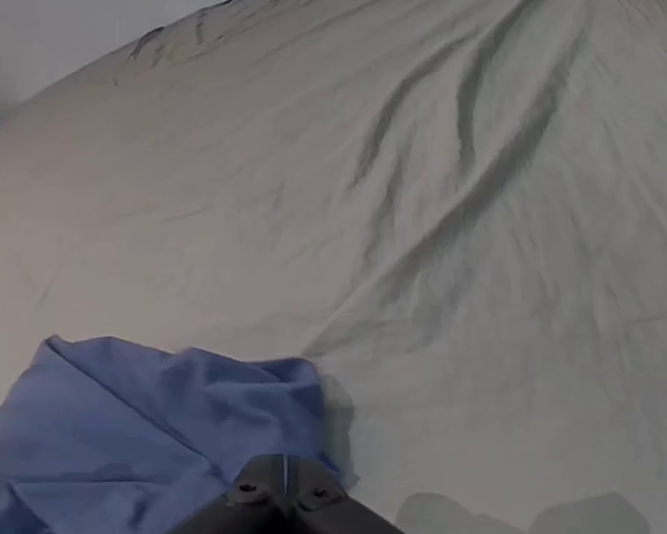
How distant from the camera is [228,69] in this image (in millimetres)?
705

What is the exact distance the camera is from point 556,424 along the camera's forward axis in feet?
0.633

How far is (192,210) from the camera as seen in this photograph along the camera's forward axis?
42.6 cm

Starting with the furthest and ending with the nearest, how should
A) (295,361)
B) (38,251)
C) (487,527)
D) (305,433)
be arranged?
(38,251)
(295,361)
(305,433)
(487,527)

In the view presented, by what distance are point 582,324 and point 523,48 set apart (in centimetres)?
34.3

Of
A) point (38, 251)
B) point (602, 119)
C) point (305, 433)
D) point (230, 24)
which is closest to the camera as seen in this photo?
point (305, 433)

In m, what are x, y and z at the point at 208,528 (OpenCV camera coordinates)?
(-0.022, 0.048, 0.076)

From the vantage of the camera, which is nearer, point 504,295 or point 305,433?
point 305,433

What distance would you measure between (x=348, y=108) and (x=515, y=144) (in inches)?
7.48

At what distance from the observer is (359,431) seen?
22.4 cm

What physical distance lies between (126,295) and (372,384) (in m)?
0.233

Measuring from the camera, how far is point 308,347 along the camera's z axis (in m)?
0.271

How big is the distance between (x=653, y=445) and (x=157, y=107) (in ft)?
2.487

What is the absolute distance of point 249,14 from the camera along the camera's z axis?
38.59 inches

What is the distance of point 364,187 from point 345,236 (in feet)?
0.171

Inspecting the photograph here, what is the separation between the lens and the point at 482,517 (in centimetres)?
17.7

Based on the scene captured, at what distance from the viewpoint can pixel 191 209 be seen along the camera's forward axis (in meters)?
0.426

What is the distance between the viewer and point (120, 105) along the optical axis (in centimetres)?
80.4

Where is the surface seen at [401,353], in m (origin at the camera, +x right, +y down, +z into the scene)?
(0.036, 0.046, 0.248)

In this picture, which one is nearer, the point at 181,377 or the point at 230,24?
the point at 181,377

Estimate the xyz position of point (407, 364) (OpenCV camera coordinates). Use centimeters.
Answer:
(3.9, 5.0, 24.2)

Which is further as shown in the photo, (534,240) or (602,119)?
(602,119)

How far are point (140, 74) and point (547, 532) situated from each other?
3.490 feet
